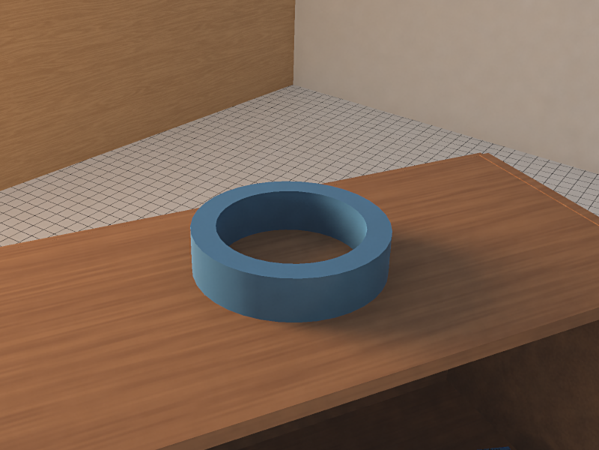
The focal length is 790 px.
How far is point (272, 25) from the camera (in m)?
4.102
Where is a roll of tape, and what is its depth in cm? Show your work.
Pixel: (284, 282)
Edge pixels: (192, 252), (389, 252)
Size in pixels = 389 - 192 = 197 px
Physical size ≈ 9.5 cm
Distance = focal length * physical size / size in pixels = 790 * 9.5 / 197 = 38.1 cm
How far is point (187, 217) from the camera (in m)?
0.451
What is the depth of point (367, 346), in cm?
35.0
